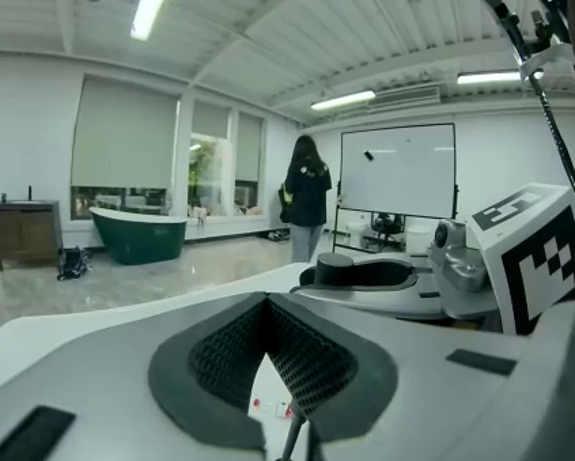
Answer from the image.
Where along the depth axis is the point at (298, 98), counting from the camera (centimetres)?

It's 322.3 centimetres away.

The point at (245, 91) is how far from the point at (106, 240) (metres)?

roughly 3.334 metres

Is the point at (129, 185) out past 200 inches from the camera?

nope

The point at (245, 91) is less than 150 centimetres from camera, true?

nope

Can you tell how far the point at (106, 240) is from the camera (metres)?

The camera is 1.937 metres from the point at (106, 240).

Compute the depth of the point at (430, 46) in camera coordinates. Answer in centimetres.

Looks like 167.8 centimetres.

